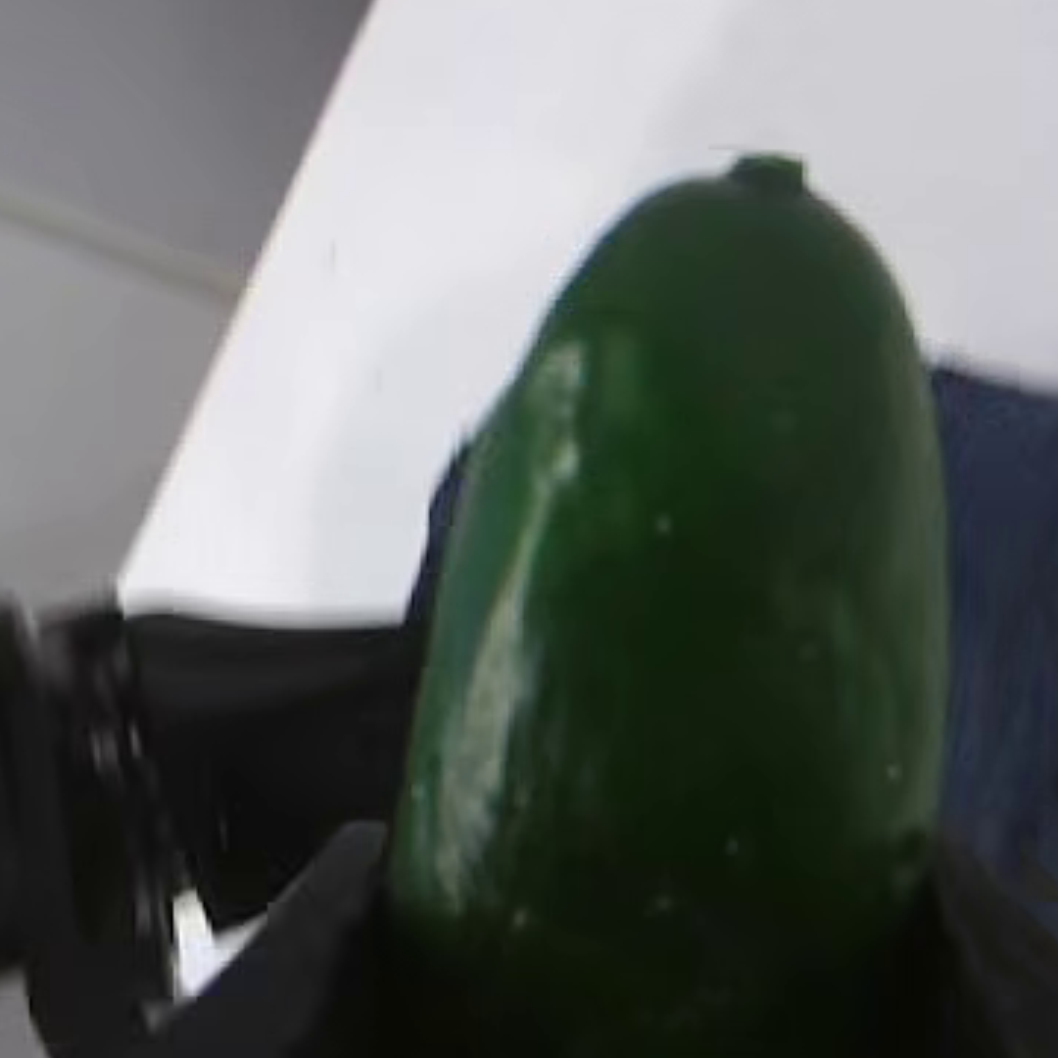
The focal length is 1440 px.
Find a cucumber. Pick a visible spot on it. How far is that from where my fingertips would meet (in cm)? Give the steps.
Where the fingertips would meet: pixel (637, 915), depth ≈ 12.1 cm
Cucumber: pixel (659, 850), depth ≈ 9.5 cm
Ahead = object depth − fingertip depth = 9.5 − 12.1 = -2.6 cm
Right of the fingertips ≈ 0.2 cm
Down from the fingertips ≈ -1.0 cm
Total distance = √(ahead² + right² + down²) = √((-2.6)² + 0.2² + (-1.0)²) = 2.8 cm
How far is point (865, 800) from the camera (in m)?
0.097
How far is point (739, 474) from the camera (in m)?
0.091
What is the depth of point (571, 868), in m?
0.095
